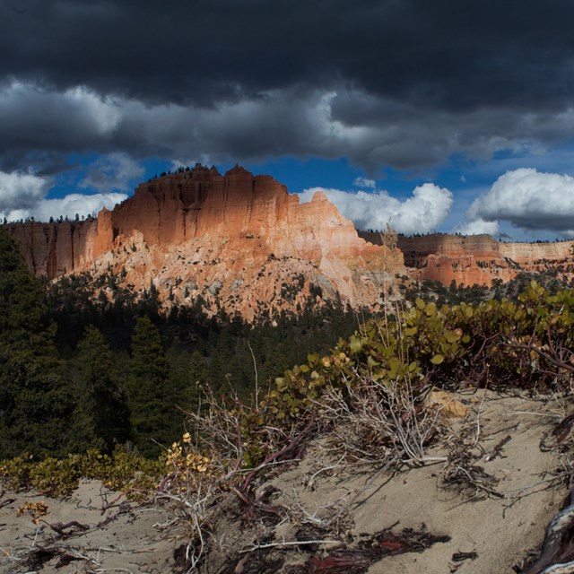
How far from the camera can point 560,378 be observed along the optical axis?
3.86 meters

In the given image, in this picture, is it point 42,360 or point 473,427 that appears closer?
point 473,427

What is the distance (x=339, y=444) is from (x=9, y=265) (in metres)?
15.9

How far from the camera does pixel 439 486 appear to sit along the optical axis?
300cm

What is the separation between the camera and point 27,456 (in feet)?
27.2

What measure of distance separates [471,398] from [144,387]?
770 inches

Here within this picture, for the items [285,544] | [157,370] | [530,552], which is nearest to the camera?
[530,552]

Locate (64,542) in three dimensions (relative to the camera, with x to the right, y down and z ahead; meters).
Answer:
(-1.83, 2.10, 4.11)

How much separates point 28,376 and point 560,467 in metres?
12.9

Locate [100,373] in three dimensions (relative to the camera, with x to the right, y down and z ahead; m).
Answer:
(-8.65, 4.00, 23.17)

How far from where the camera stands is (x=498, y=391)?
4211 mm

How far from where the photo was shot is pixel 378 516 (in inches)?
116

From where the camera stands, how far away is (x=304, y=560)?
8.89 feet

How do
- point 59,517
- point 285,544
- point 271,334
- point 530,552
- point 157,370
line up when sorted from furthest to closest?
1. point 271,334
2. point 157,370
3. point 59,517
4. point 285,544
5. point 530,552

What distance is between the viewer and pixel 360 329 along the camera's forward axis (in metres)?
4.81

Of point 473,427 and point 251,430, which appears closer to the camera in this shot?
point 473,427

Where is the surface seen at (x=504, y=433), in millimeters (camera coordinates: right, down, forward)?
(1477, 996, 3402)

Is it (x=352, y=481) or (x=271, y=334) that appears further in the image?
(x=271, y=334)

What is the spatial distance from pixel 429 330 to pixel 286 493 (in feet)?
5.98

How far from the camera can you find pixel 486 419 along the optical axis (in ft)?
12.1

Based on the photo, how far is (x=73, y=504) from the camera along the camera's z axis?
6.03m

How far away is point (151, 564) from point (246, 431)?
53.0 inches

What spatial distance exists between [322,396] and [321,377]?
210 mm
